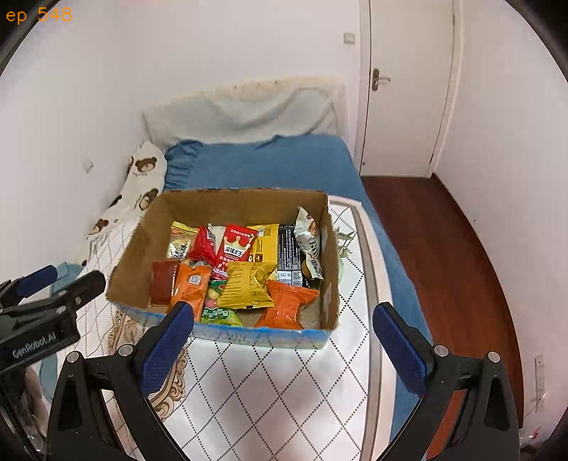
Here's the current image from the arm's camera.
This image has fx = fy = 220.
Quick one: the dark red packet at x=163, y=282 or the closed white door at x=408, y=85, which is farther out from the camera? closed white door
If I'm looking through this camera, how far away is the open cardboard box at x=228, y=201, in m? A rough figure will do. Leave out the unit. 0.41
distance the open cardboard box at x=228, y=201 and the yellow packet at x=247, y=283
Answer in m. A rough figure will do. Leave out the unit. 0.18
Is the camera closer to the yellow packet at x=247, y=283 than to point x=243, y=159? Yes
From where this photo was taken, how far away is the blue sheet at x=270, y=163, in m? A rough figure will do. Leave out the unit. 1.27
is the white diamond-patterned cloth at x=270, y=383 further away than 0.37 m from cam No
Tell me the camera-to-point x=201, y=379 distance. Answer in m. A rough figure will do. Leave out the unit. 0.28
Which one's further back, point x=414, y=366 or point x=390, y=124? point x=390, y=124
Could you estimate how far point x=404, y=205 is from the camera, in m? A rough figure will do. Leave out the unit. 1.60
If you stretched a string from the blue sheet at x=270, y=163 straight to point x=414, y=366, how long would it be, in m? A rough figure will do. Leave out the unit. 1.31
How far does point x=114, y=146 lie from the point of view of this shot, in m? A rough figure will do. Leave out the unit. 1.05
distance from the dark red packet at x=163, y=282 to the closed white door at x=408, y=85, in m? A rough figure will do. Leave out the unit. 1.93
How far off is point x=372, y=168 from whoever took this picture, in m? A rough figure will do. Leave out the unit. 1.82
